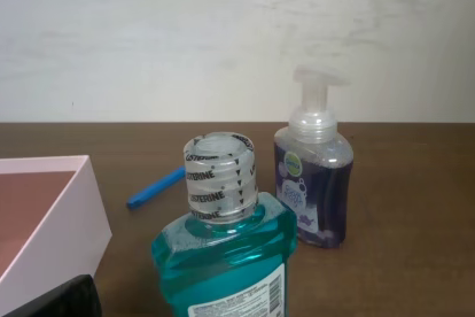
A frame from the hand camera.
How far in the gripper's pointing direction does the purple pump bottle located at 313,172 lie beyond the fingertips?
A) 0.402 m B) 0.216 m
B
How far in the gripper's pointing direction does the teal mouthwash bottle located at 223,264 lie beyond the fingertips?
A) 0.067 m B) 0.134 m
A
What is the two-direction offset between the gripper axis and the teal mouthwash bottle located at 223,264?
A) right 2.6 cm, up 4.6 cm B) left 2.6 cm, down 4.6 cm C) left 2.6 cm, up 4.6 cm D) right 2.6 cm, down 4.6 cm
B
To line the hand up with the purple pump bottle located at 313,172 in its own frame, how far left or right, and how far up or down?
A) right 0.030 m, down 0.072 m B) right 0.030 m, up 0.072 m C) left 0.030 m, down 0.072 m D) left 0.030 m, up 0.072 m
A
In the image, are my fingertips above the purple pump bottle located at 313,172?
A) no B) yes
A
